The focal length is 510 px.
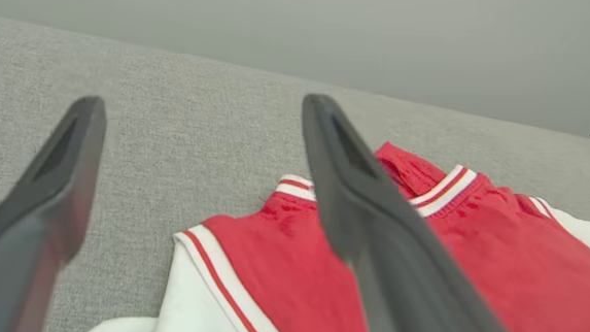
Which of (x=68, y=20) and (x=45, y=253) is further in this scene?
(x=68, y=20)

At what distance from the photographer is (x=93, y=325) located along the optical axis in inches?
8.68

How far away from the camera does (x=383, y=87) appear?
2.605 ft

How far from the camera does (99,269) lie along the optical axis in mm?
238

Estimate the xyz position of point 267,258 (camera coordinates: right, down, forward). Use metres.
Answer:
(-0.015, 0.046, 0.271)

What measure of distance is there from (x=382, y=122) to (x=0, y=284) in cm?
43.2

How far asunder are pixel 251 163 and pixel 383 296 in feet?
0.884

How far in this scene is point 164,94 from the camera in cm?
36.8

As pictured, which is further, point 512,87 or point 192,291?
point 512,87

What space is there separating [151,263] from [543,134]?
1.662 ft

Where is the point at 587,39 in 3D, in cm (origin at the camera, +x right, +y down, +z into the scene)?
(41.7, -18.6, 80.0)

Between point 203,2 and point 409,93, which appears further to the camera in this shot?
point 409,93

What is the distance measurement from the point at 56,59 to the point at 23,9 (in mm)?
339

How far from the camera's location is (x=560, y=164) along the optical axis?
55.2 centimetres

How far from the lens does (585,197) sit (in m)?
0.506

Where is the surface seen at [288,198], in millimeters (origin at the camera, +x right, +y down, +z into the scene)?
(-4, 18, 310)

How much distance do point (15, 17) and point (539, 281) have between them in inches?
25.21

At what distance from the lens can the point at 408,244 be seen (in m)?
0.078

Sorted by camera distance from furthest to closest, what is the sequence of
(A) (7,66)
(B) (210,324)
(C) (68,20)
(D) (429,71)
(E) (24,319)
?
(D) (429,71) → (C) (68,20) → (A) (7,66) → (B) (210,324) → (E) (24,319)

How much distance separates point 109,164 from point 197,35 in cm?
43.5

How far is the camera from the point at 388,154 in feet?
1.285

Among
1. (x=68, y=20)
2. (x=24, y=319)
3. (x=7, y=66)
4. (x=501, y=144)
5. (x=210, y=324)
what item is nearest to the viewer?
(x=24, y=319)

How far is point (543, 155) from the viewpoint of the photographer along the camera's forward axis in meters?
0.560
